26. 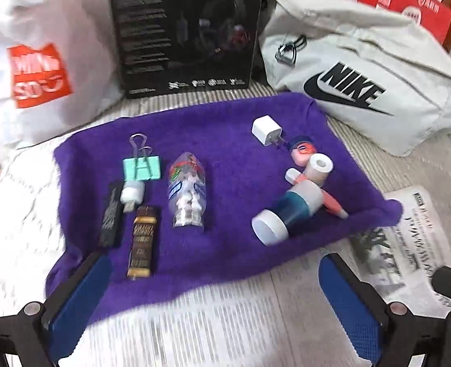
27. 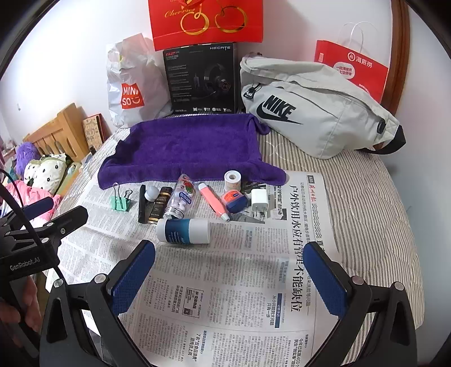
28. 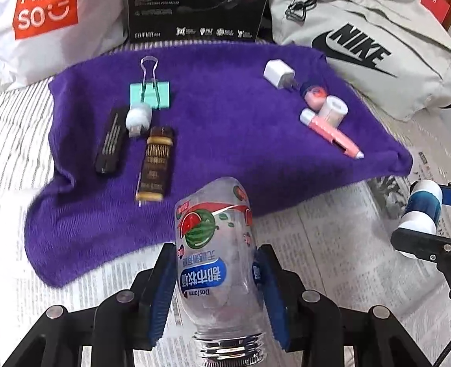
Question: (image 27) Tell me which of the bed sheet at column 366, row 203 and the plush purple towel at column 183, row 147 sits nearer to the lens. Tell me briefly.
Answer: Should be the bed sheet.

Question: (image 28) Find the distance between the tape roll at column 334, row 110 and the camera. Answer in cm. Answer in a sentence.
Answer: That's 24.1 cm.

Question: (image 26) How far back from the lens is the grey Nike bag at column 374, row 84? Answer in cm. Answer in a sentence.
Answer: It's roughly 29.2 cm from the lens.

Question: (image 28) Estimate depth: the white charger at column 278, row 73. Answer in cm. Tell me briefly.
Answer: Somewhere near 27.1 cm.

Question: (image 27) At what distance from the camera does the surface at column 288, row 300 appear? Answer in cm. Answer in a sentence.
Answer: It's roughly 18.4 cm from the lens.

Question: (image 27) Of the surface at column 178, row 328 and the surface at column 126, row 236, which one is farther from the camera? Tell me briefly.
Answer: Looks like the surface at column 126, row 236.

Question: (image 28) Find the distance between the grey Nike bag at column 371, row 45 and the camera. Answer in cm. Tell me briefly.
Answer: Close to 27.1 cm.

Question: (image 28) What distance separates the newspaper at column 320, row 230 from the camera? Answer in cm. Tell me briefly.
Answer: 19.6 cm or so.

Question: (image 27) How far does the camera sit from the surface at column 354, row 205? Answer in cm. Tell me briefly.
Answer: Close to 27.6 cm.

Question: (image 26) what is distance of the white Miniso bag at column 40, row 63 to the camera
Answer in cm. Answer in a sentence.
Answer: It's roughly 20.3 cm from the lens.

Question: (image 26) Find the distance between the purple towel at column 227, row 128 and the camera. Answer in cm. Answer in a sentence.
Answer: The depth is 33.4 cm.

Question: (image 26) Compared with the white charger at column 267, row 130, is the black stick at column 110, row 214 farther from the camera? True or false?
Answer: False.

